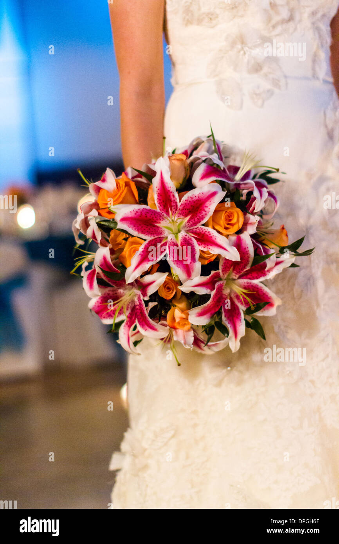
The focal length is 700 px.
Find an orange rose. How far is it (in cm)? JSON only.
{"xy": [117, 196], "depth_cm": 94.2}
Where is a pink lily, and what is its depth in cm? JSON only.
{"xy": [174, 227], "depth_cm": 91.8}
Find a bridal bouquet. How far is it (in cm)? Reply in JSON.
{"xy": [183, 248], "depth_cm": 90.6}
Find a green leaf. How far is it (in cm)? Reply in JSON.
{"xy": [213, 141], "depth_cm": 95.4}
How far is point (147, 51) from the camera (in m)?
1.12
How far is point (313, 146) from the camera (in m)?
1.08
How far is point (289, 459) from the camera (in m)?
1.03
